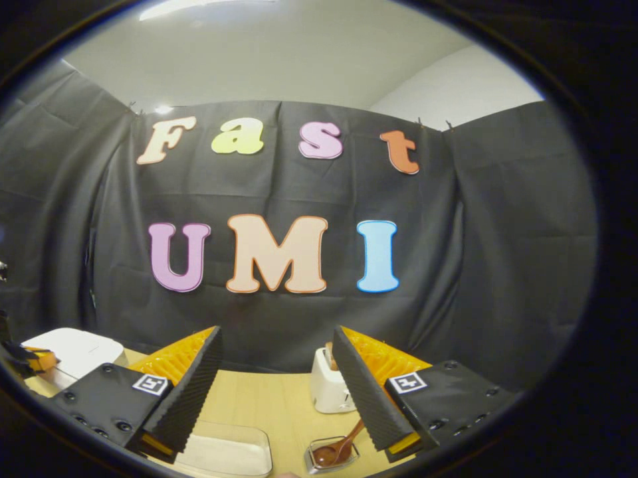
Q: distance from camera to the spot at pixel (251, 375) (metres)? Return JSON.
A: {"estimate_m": 0.553}
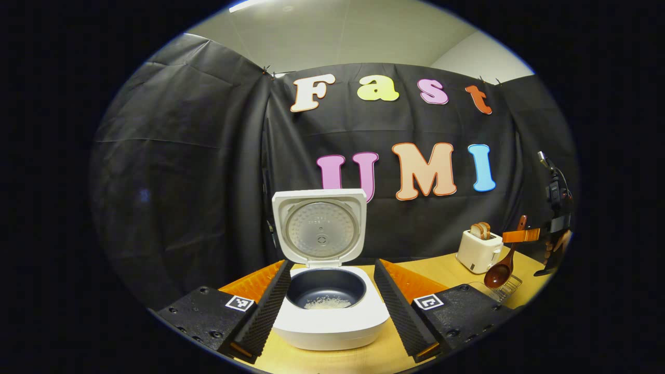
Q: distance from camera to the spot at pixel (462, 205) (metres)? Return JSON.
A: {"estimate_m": 0.643}
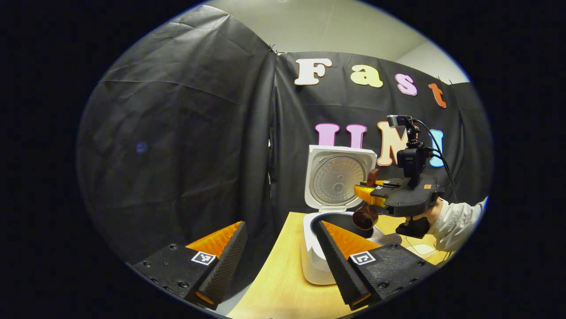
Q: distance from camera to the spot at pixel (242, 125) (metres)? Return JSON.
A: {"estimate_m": 0.607}
